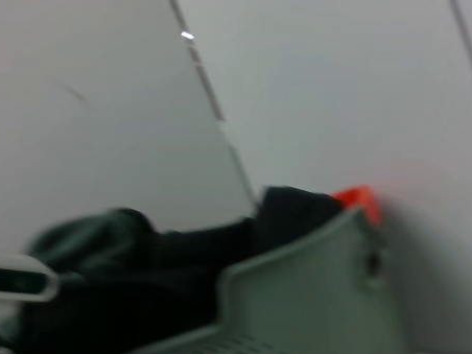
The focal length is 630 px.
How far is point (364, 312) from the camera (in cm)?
49.9
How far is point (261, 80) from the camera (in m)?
0.759
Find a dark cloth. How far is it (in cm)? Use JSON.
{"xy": [138, 286], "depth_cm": 50.2}
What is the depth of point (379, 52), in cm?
57.5
